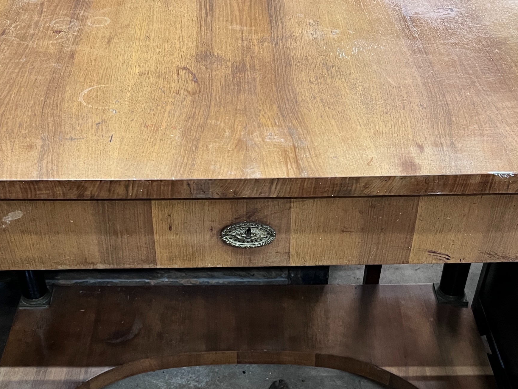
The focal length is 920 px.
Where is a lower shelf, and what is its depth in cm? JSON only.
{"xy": [241, 337], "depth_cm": 171.0}
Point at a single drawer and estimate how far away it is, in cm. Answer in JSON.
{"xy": [212, 216], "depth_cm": 103.0}
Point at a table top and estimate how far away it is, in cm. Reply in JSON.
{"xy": [244, 96], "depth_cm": 109.2}
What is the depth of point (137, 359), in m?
1.664
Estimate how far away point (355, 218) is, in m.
1.036
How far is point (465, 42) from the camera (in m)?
1.207
